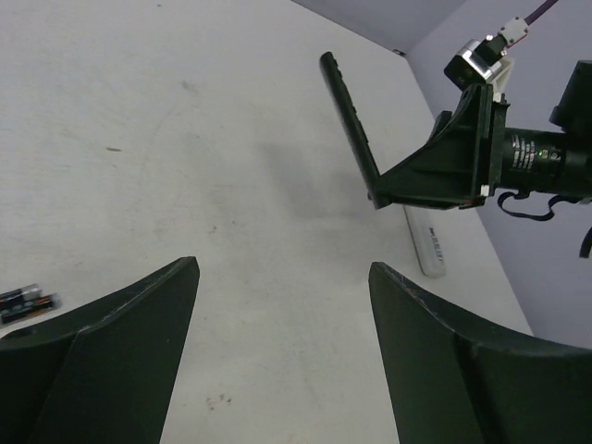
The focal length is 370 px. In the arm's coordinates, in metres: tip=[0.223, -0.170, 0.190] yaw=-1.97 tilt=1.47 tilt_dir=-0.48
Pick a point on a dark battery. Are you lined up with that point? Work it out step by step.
Dark battery: at (35, 307)
Spot straight below the gripper: (141, 347)
Gap right in the picture ≈ -0.073 m
Gap up in the picture ≈ 0.011 m
Picture right, in the arm's axes = (cos(yaw), sin(yaw)) = (cos(-1.97), sin(-1.97)) = (-0.389, -0.921)
Picture up, in the arm's axes = (-sin(yaw), cos(yaw)) = (0.921, -0.389)
Move = gap right × picture right + gap up × picture up = -0.073 × (-0.389, -0.921) + 0.011 × (0.921, -0.389) = (0.039, 0.063) m
Goal = tip + move = (0.223, -0.170) + (0.039, 0.063) = (0.262, -0.107) m
Length of the move = √(0.039² + 0.063²) = 0.074 m
Lined up (within 0.02 m)? 0.074 ≥ 0.02, so no
